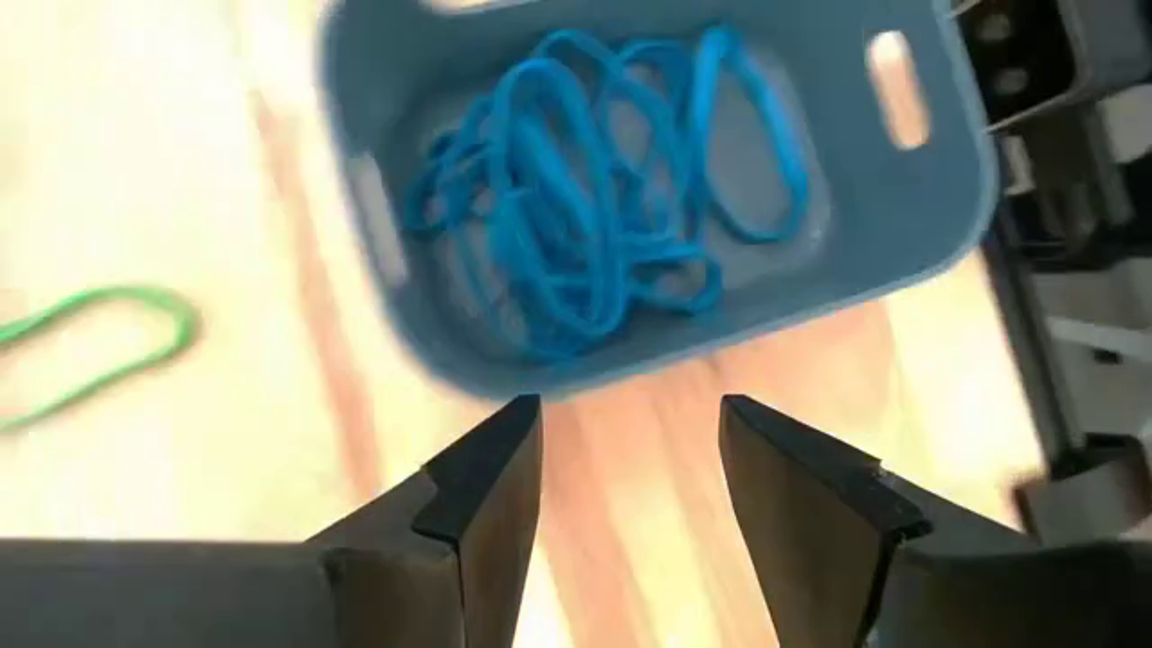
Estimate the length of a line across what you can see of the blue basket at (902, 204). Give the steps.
True size: about 15.4 cm
Opposite edges: (353, 198), (994, 198)
Size in the image = 994 - 353 = 641 px
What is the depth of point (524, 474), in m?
0.085
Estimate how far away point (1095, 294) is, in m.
0.214
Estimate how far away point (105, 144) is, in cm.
16.9
